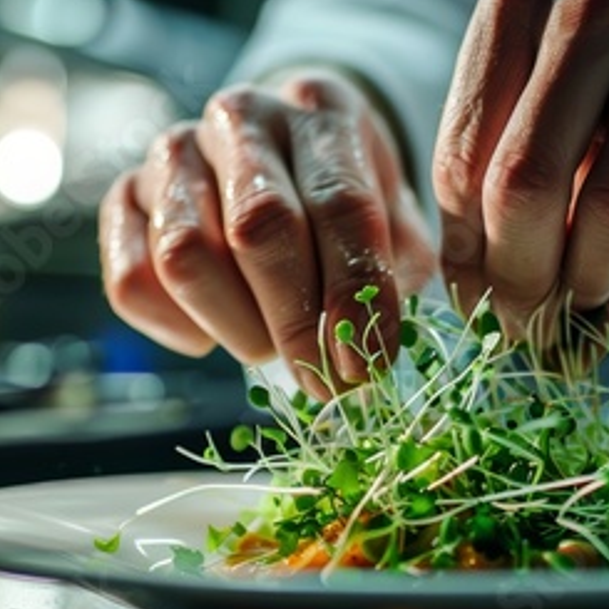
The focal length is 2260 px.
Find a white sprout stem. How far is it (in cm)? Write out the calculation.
Location: (224, 485)
Edges: (135, 513), (316, 488)
Size in pixels = √((316 - 135)² + (513 - 488)²) = 183 px
True size ≈ 4.5 cm
Distance = focal length × true size / size in pixels = 2260 × 4.5 / 183 = 55.6 cm
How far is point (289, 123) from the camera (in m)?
0.645
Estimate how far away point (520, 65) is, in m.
0.550
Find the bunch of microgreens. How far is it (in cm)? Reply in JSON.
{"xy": [480, 456], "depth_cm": 54.5}
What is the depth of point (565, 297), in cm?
56.1
